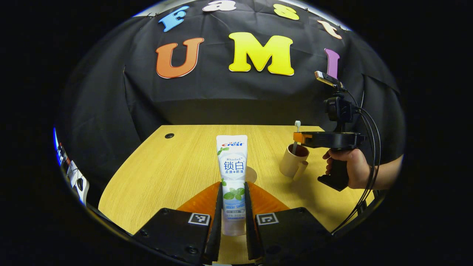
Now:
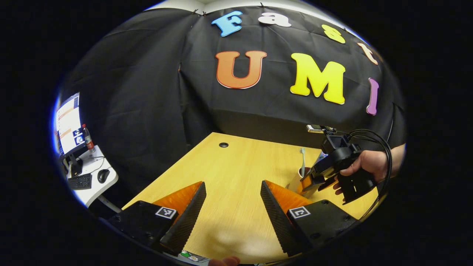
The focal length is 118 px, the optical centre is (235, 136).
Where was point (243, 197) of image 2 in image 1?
[183, 187]
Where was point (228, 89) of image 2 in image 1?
[167, 79]
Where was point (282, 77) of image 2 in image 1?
[220, 57]
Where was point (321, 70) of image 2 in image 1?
[263, 44]
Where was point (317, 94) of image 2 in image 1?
[259, 68]
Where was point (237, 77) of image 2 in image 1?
[175, 66]
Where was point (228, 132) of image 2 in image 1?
[176, 122]
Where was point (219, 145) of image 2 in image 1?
[165, 136]
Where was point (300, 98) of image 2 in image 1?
[241, 74]
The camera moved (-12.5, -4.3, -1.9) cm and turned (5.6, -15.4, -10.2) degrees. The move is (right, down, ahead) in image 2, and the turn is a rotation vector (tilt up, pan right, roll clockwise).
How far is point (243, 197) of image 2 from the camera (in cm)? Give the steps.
Same point in image 1: (183, 187)
Lens distortion: too large to triangulate
Estimated depth ≈ 32.6 cm
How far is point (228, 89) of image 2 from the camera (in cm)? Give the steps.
Same point in image 1: (167, 79)
Lens distortion: too large to triangulate
Estimated depth ≈ 64.3 cm
